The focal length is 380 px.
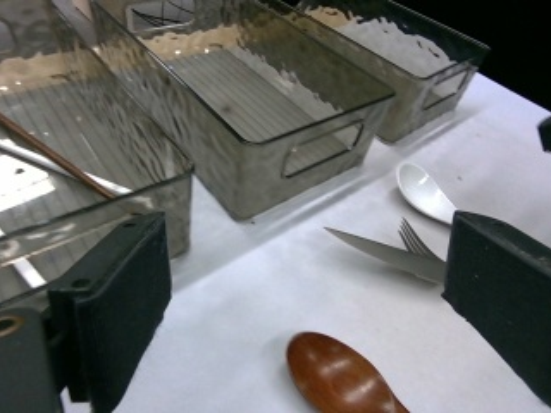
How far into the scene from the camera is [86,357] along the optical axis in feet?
0.21

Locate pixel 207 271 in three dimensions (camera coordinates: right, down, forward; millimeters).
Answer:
(-46, 43, 252)

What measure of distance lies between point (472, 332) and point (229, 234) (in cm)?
18.1

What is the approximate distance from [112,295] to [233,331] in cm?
16.9

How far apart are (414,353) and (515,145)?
0.32 metres

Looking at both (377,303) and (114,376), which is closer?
(114,376)

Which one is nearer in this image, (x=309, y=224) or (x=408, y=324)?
(x=408, y=324)

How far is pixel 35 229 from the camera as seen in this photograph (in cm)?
16.4

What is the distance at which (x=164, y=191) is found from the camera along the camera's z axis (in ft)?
0.66

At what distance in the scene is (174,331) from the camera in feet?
0.72

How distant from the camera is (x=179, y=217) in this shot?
0.742 ft

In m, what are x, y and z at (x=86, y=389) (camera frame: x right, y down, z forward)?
(-0.034, 0.033, 0.068)

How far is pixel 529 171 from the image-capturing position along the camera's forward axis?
1.300ft

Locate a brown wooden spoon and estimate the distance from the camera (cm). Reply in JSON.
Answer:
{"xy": [340, 381], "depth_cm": 19.8}

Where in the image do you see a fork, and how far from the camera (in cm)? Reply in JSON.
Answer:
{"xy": [415, 238], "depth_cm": 28.9}

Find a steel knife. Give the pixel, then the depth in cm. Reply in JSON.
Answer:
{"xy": [383, 253], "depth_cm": 26.3}

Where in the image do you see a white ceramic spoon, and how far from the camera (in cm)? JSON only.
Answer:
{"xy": [426, 191], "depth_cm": 33.8}

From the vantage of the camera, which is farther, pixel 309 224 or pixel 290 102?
pixel 290 102

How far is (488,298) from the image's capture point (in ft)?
0.27

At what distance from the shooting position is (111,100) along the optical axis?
0.926ft

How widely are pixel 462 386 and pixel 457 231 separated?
0.600ft
